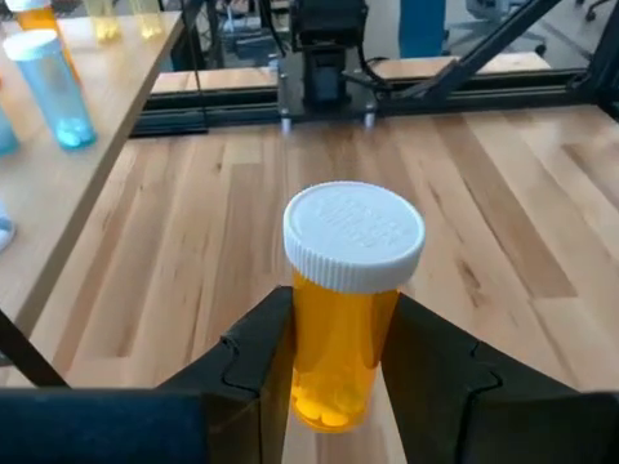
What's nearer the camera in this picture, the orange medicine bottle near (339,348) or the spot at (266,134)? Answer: orange medicine bottle near (339,348)
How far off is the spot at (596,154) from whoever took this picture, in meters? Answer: 0.477
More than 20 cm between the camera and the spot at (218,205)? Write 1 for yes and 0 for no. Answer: 1
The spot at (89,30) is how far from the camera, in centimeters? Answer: 40.4
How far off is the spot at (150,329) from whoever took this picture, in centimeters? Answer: 32.7
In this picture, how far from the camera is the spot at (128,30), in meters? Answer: 0.402
